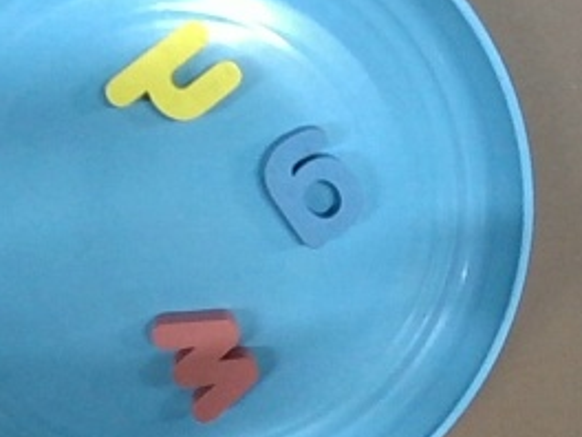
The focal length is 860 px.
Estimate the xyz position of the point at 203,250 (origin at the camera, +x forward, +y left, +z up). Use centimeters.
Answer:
(25.3, 2.6, -0.9)

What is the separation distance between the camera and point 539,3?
0.251m

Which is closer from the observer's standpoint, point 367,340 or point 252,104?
point 252,104

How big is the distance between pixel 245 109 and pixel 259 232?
1.46 inches

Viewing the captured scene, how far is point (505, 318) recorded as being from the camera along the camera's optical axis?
0.809ft

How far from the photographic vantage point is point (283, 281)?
258 millimetres

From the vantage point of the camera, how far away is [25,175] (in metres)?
0.241

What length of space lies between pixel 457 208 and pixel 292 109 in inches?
2.24

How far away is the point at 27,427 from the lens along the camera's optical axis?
0.256 metres

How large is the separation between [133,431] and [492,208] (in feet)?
0.416

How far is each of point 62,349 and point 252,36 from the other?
0.108m

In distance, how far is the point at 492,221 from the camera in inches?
9.75

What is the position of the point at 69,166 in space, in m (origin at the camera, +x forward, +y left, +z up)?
(0.243, 0.063, 0.015)

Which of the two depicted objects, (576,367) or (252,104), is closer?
(252,104)

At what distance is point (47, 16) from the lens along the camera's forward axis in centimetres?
23.0

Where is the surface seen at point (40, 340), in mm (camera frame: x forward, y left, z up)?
(254, 74, -36)

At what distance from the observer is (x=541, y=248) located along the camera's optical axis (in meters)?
0.271

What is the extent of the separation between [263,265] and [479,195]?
0.067 metres

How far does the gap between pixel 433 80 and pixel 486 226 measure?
0.148ft

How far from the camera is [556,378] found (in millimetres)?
284
